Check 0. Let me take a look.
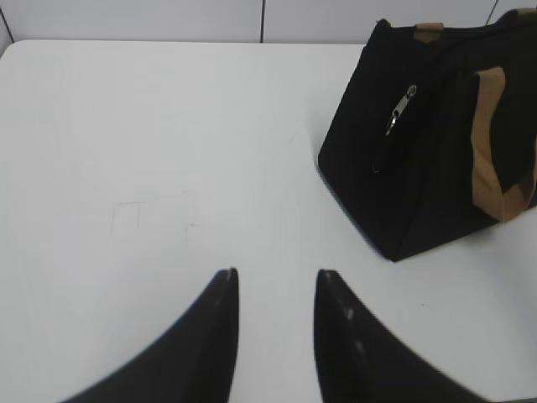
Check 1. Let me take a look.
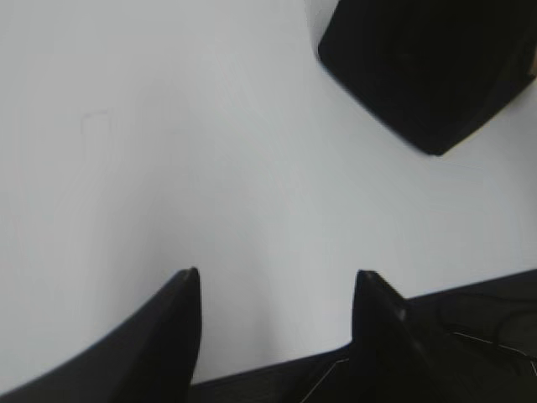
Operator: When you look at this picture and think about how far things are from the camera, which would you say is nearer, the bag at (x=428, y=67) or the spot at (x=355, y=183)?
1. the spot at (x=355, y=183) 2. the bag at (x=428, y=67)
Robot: 2. the bag at (x=428, y=67)
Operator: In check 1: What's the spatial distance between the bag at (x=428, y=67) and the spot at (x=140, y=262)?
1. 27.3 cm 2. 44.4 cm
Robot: 1. 27.3 cm
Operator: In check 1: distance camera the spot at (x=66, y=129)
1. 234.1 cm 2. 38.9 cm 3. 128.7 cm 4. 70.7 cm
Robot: 2. 38.9 cm
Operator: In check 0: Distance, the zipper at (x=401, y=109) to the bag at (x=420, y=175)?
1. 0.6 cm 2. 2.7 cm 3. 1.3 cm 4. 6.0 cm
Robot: 4. 6.0 cm
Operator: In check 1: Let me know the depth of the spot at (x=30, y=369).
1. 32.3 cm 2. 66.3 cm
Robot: 1. 32.3 cm
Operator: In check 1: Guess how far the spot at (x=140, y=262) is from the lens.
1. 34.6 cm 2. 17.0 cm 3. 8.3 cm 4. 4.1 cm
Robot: 1. 34.6 cm
